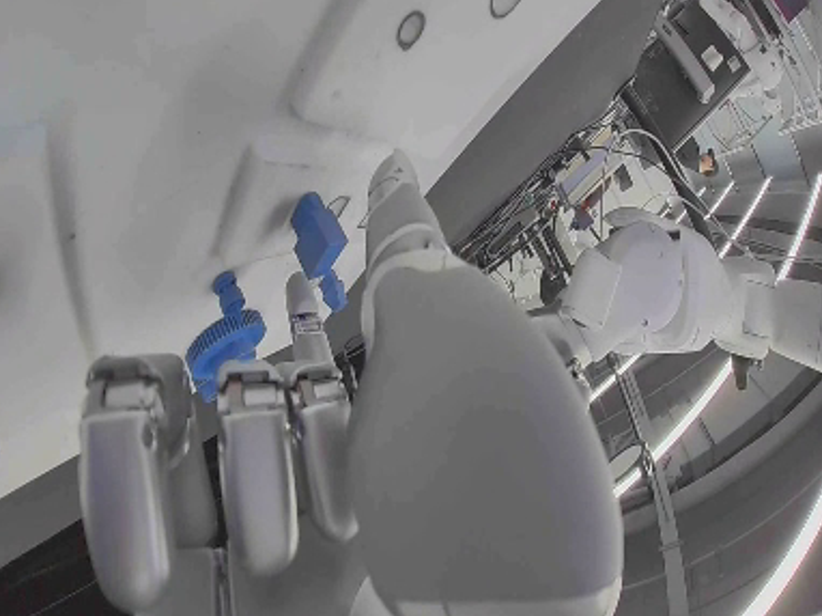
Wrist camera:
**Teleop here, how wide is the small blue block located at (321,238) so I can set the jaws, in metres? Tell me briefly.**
For the small blue block located at (321,238), the width is 0.022 m.

